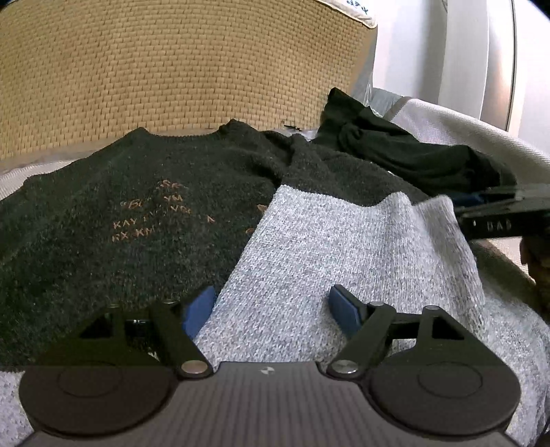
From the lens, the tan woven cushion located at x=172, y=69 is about 38.6cm away.
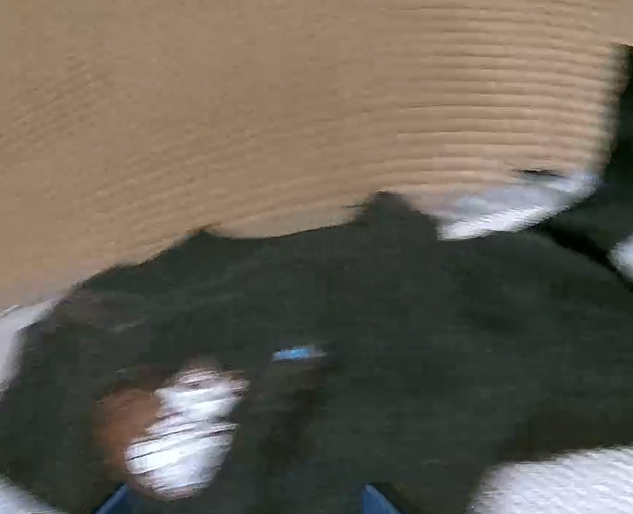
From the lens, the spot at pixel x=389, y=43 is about 45.7cm away.
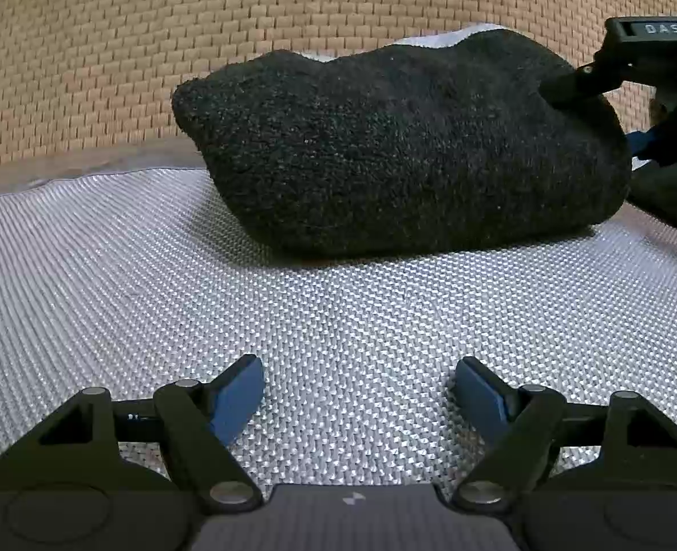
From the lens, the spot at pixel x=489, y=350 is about 16.9cm away.
